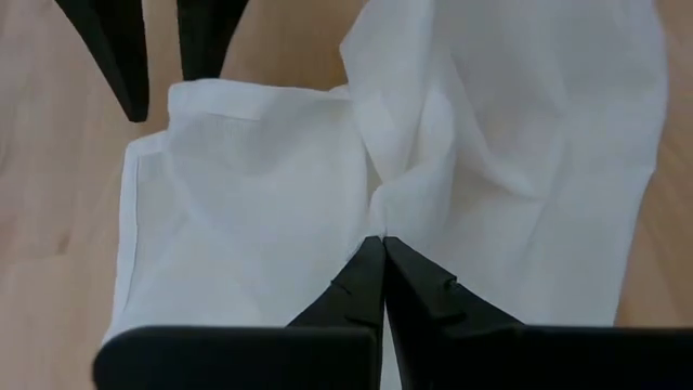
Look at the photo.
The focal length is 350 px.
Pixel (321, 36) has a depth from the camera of 23.9cm.
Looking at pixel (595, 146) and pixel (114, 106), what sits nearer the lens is pixel (595, 146).
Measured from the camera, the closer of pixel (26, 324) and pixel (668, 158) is pixel (668, 158).
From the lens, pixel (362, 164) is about 19.8cm away.
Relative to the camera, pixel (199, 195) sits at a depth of 21.7cm.
